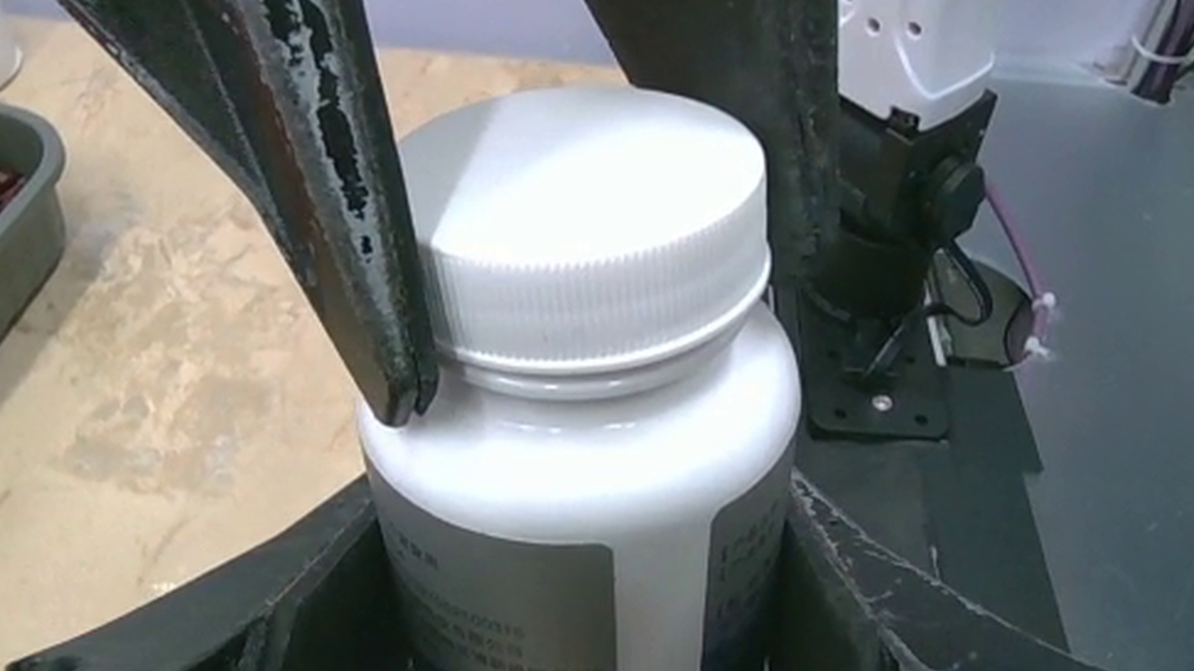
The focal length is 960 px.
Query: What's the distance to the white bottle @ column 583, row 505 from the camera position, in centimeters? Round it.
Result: 9 centimeters
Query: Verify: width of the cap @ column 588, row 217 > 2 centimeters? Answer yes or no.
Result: Yes
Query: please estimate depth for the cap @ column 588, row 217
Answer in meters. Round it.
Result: 0.09 meters
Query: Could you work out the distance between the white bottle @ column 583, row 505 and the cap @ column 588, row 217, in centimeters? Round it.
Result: 3 centimeters
